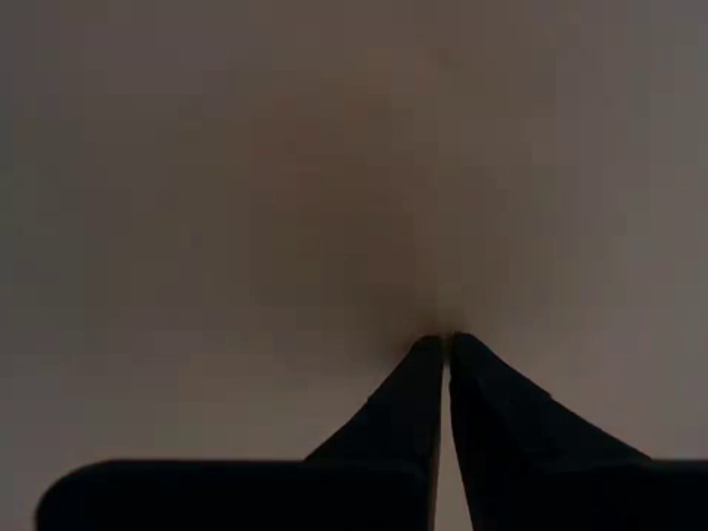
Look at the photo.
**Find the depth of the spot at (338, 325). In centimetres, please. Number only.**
10.3

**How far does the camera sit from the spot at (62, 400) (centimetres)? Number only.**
11.3

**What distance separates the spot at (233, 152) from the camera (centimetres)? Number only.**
8.5

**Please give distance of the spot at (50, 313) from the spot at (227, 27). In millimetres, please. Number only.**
68

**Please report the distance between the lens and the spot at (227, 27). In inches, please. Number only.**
3.0

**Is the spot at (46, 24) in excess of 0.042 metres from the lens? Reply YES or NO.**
YES

